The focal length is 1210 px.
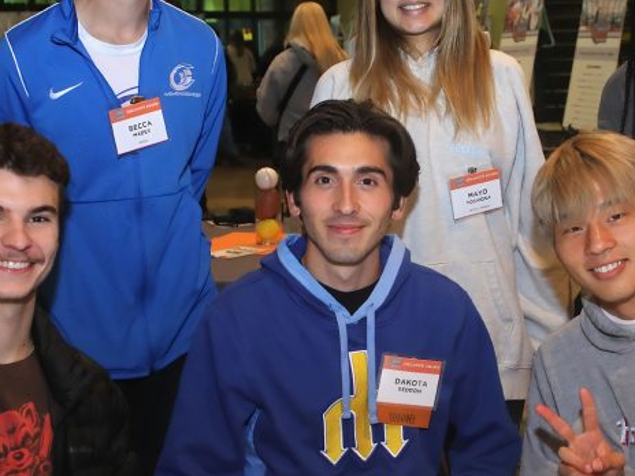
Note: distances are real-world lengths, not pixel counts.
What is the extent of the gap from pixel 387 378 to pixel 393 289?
18 cm

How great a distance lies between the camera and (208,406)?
83.9 inches

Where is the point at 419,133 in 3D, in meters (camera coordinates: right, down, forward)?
(0.22, -0.23, 2.64)

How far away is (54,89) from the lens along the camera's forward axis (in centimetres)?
239

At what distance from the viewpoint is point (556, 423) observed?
172cm

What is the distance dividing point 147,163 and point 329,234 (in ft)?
1.52

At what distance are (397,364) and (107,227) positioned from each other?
688mm

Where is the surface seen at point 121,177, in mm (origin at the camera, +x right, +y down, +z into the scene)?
(-389, -121, 2421)

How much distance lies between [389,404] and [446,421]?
7.7 inches

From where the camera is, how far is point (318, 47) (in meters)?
6.70

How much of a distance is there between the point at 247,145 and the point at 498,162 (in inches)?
524

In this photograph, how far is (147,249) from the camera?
2.44 m

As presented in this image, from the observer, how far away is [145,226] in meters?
2.44

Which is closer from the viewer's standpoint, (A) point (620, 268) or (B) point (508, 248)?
(A) point (620, 268)

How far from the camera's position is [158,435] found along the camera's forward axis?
8.50 feet

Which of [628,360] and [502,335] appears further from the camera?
[502,335]

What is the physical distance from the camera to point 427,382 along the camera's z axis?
2099mm

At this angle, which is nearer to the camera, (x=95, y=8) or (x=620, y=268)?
(x=620, y=268)

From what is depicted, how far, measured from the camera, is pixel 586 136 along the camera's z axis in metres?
2.07

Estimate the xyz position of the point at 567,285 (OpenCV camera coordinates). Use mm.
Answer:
(1319, 249, 6372)

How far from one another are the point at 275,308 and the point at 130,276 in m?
0.40
